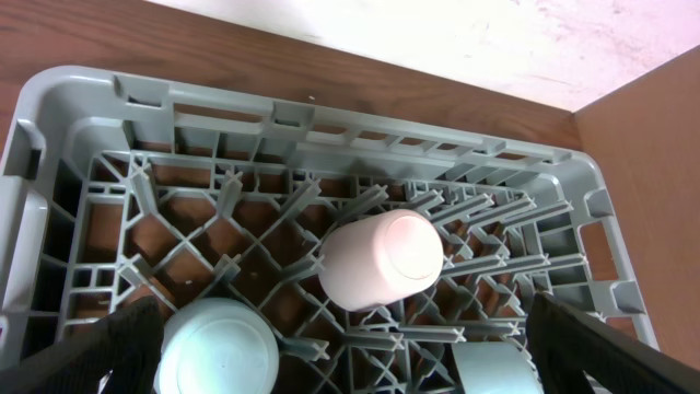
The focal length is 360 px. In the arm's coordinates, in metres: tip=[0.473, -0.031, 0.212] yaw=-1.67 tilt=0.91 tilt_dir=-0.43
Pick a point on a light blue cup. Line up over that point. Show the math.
Light blue cup: at (219, 350)
Spot straight below the gripper: (267, 336)
Error right in the image ≈ -0.023 m
Error up in the image ≈ -0.007 m
Image right, in the arm's axes = (cos(yaw), sin(yaw)) = (cos(-1.67), sin(-1.67)) = (-0.099, -0.995)
Image up, in the arm's axes = (-sin(yaw), cos(yaw)) = (0.995, -0.099)
Move = error right × image right + error up × image up = -0.023 × (-0.099, -0.995) + (-0.007) × (0.995, -0.099) = (-0.005, 0.024) m
New position = tip + move = (0.473, -0.031) + (-0.005, 0.024) = (0.468, -0.007) m
Distance to move = √((-0.005)² + 0.024²) = 0.025 m
Lined up already (within 0.02 m)? 0.025 ≥ 0.02, so no
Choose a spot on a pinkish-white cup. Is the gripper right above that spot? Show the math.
Pinkish-white cup: at (382, 257)
Spot straight below the gripper: (267, 336)
Error right in the image ≈ 0.069 m
Error up in the image ≈ 0.049 m
Image right, in the arm's axes = (cos(yaw), sin(yaw)) = (cos(-1.67), sin(-1.67)) = (-0.099, -0.995)
Image up, in the arm's axes = (-sin(yaw), cos(yaw)) = (0.995, -0.099)
Move = error right × image right + error up × image up = 0.069 × (-0.099, -0.995) + 0.049 × (0.995, -0.099) = (0.042, -0.074) m
New position = tip + move = (0.473, -0.031) + (0.042, -0.074) = (0.515, -0.105) m
Distance to move = √(0.042² + (-0.074)²) = 0.085 m
Lined up (within 0.02 m)? 0.085 ≥ 0.02, so no
